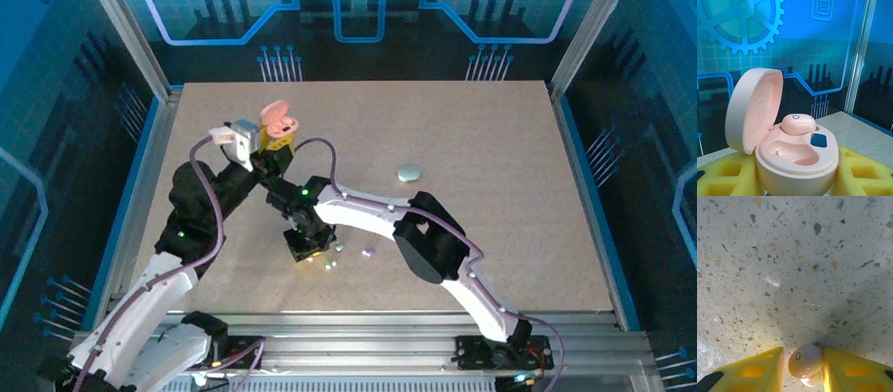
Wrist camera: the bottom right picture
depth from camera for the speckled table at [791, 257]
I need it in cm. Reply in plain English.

The speckled table at [791, 257] appears at a camera distance of 7.2cm.

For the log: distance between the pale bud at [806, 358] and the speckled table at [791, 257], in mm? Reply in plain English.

The direct distance between the pale bud at [806, 358] and the speckled table at [791, 257] works out to 50mm.

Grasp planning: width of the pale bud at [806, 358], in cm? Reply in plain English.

The width of the pale bud at [806, 358] is 1.8cm.

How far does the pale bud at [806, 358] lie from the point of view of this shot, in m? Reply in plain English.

The pale bud at [806, 358] appears at a camera distance of 0.081m.

